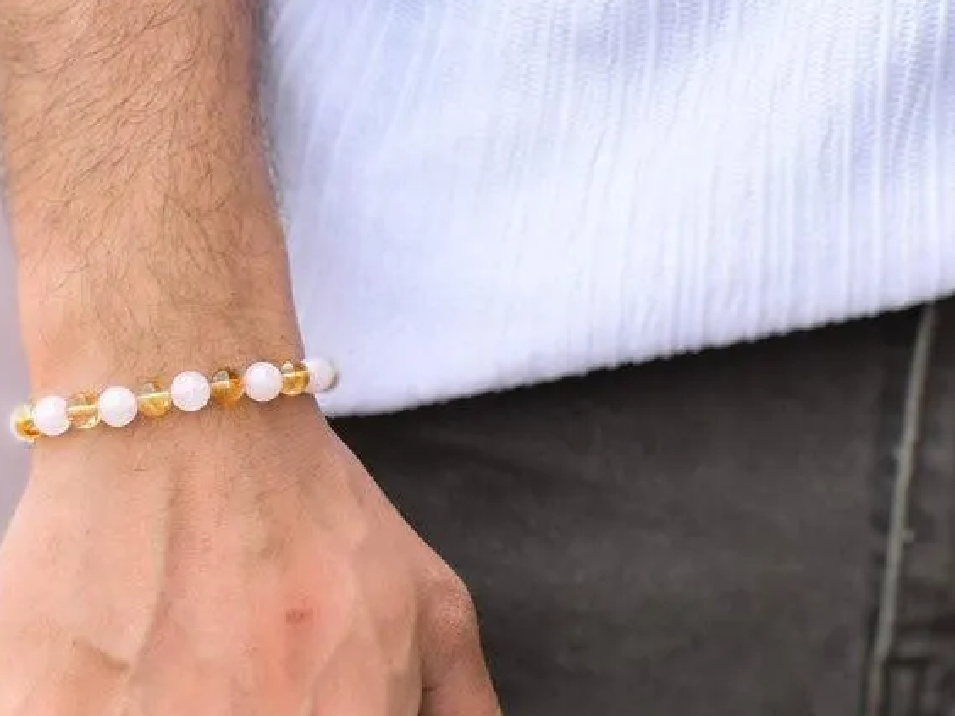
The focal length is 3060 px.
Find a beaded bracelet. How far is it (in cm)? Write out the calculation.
Pixel: (170, 393)
Edges: (12, 422), (336, 369)
Apparent size = sqrt((336 - 12)**2 + (422 - 369)**2) = 328 px
Actual size ~ 7.0 cm
Distance from the camera = focal length * actual size / apparent size = 3060 * 7.0 / 328 = 65.3 cm
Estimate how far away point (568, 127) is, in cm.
69.0
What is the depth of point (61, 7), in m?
0.674
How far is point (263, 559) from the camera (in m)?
0.644
